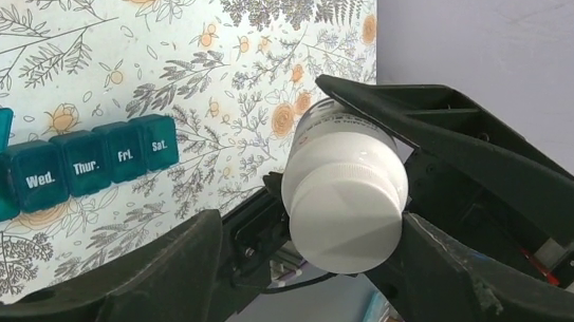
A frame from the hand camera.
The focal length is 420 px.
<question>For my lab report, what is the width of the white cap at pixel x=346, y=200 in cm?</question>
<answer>3.8</answer>
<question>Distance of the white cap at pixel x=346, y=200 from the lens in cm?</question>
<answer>13.9</answer>
